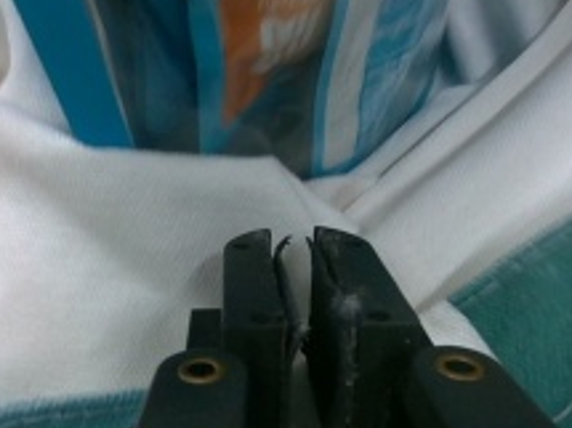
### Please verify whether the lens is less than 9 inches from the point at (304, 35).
Yes

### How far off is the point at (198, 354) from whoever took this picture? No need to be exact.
Approx. 3 inches

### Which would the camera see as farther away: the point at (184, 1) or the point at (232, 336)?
The point at (184, 1)

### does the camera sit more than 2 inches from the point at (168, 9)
Yes

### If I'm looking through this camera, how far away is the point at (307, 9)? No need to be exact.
Approx. 4 inches

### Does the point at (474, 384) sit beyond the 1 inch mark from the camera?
Yes

